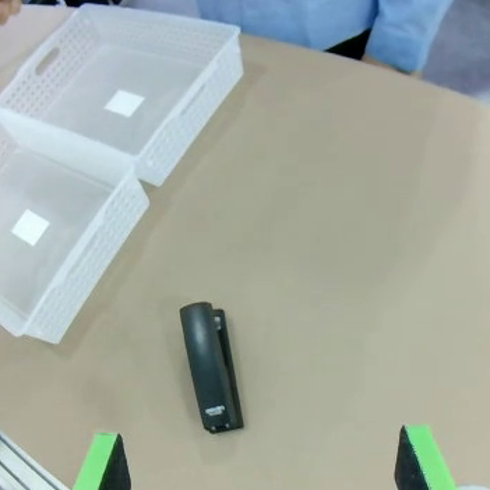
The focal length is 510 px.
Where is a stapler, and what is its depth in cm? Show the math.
Position in the image: (208, 367)
Endpoints: (200, 301), (222, 432)
Span in the image = √((222 − 200)² + (432 − 301)²) = 133 px
Actual span ≈ 11.8 cm
Distance = focal length × actual span / span in the image = 510 × 11.8 / 133 = 45.2 cm
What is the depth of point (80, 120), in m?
0.646
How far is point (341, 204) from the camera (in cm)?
51.7
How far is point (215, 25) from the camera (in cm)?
55.4
